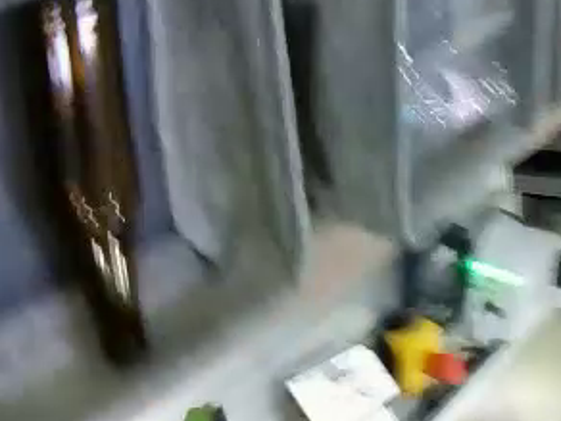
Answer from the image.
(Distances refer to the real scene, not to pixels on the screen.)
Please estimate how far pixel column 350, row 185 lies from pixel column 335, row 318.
About 36.2 centimetres.
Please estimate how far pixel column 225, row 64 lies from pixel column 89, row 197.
About 12.3 centimetres.
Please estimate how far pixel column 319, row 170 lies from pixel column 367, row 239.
About 13.9 centimetres.
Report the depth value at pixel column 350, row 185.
I'd say 47.2 centimetres.
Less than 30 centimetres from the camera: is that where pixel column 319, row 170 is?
no
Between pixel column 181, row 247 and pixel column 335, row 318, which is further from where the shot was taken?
It would be pixel column 335, row 318.
